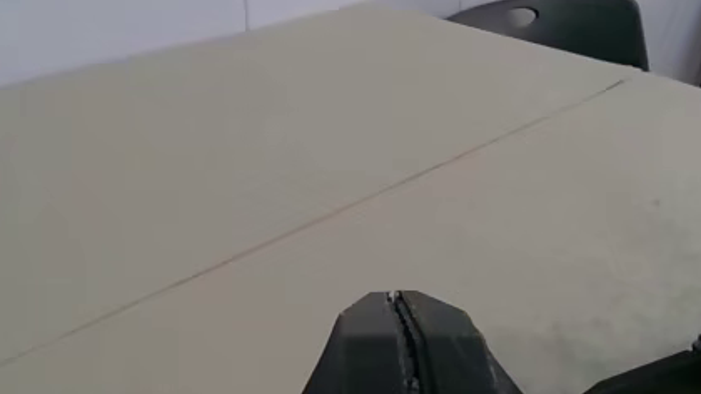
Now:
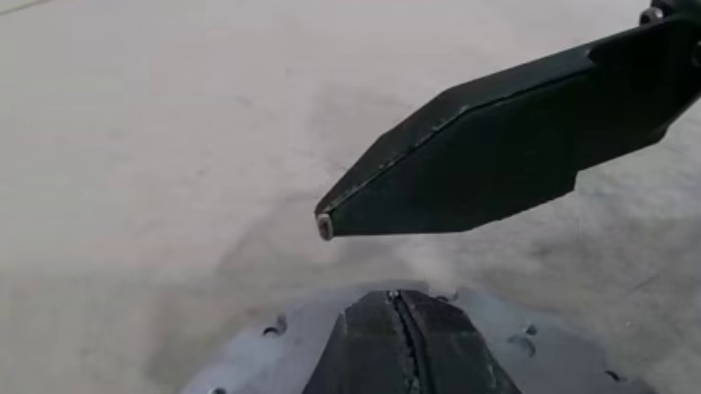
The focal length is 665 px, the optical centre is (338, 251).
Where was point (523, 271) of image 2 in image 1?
out of view
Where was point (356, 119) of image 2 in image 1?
[505, 313]
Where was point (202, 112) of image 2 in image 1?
hidden
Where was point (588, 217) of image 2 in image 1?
out of view
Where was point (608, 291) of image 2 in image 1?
out of view
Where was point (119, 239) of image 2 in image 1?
out of view
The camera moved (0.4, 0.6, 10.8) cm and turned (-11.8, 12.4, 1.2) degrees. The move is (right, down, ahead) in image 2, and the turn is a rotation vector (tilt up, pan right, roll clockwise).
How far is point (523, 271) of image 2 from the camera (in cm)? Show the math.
Match in image 1: out of view, so can't triangulate
Depth ≈ 17.2 cm
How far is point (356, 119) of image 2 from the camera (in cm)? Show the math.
Match in image 1: (505, 313)
Lens distortion: small
Without the rotation = (505, 313) rotated by (11.8, -12.4, -1.2) degrees = (357, 173)
Disparity in y = 173 − 119 = 54 px
Pixels from centre = 173 − 251 = -78 px
Depth = (focal length × move down − pixels from centre × move ahead) / disparity = (665 × 0.6 − (-78) × 10.8) / 54 = (399 − (-842.4)) / 54 = 1241.4 / 54 = 23.0 cm
